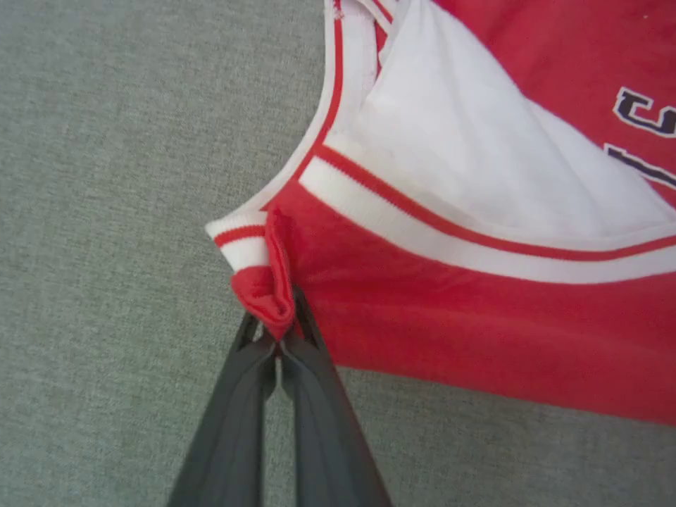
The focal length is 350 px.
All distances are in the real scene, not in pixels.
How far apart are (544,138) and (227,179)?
5.24 inches

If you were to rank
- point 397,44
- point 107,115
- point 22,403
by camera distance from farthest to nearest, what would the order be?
point 397,44 → point 107,115 → point 22,403

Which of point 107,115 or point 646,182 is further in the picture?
point 646,182

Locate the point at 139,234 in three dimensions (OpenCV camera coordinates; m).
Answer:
(-0.074, -0.007, 0.120)

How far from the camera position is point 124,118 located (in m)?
0.129

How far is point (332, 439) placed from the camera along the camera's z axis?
2.29 inches

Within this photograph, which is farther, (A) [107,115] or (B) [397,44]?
(B) [397,44]

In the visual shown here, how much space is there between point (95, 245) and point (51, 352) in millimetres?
40

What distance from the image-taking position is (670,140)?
16.8 centimetres

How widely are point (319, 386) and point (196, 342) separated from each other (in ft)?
0.232

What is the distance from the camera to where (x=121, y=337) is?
0.114 metres

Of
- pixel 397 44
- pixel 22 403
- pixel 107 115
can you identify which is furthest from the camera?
pixel 397 44

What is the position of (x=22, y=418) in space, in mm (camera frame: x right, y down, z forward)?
(-109, 58, 105)

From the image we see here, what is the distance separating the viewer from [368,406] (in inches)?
5.19

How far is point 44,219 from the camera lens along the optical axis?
0.116m

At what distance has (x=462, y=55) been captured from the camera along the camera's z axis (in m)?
0.153

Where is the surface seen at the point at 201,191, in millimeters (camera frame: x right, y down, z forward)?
(-53, -24, 128)

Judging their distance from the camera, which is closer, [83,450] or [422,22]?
[83,450]

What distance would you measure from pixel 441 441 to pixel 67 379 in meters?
0.136

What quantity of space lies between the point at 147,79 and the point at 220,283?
93mm

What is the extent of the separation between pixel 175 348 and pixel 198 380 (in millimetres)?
14

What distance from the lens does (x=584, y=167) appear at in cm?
15.8

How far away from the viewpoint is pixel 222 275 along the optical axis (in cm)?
12.5
